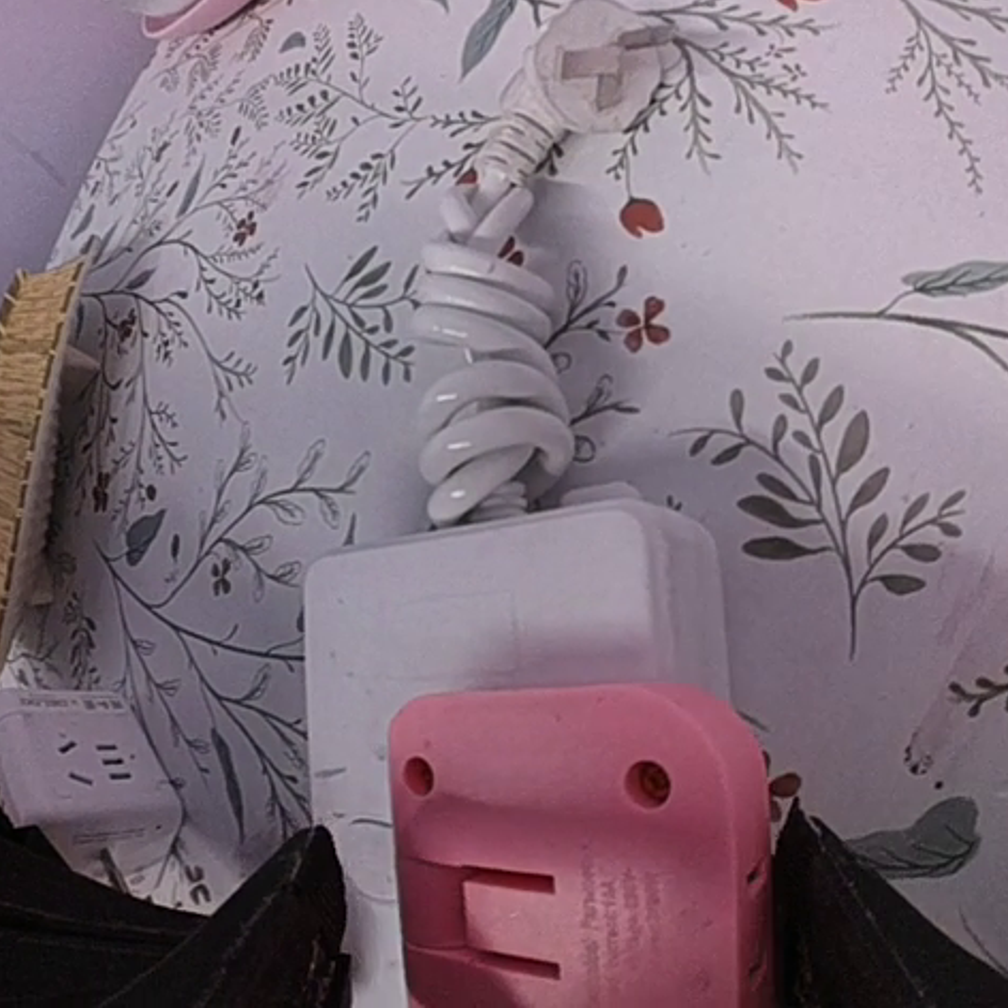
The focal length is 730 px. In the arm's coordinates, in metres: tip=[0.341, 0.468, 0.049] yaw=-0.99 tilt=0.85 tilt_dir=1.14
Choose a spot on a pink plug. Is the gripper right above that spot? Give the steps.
Pink plug: pixel (577, 859)
Spot straight below the gripper: (558, 863)
Error right in the picture ≈ 0.008 m
Error up in the picture ≈ 0.003 m
Picture right, in the arm's axes = (cos(yaw), sin(yaw)) = (cos(-0.99), sin(-0.99)) = (0.549, -0.836)
Picture up, in the arm's axes = (-sin(yaw), cos(yaw)) = (0.836, 0.549)
Move = error right × picture right + error up × picture up = 0.008 × (0.549, -0.836) + 0.003 × (0.836, 0.549) = (0.007, -0.005) m
Goal = tip + move = (0.341, 0.468) + (0.007, -0.005) = (0.348, 0.463) m
Length of the move = √(0.007² + (-0.005)²) = 0.009 m
Lined up (within 0.02 m)? 0.009 < 0.02, so yes
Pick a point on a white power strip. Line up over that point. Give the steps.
White power strip: pixel (505, 603)
Spot straight below the gripper: (558, 863)
Error right in the picture ≈ -0.013 m
Error up in the picture ≈ 0.038 m
Picture right, in the arm's axes = (cos(yaw), sin(yaw)) = (cos(-0.99), sin(-0.99)) = (0.549, -0.836)
Picture up, in the arm's axes = (-sin(yaw), cos(yaw)) = (0.836, 0.549)
Move = error right × picture right + error up × picture up = -0.013 × (0.549, -0.836) + 0.038 × (0.836, 0.549) = (0.025, 0.032) m
Goal = tip + move = (0.341, 0.468) + (0.025, 0.032) = (0.366, 0.500) m
Length of the move = √(0.025² + 0.032²) = 0.041 m
Lined up before moving (within 0.02 m)? 0.041 ≥ 0.02, so no
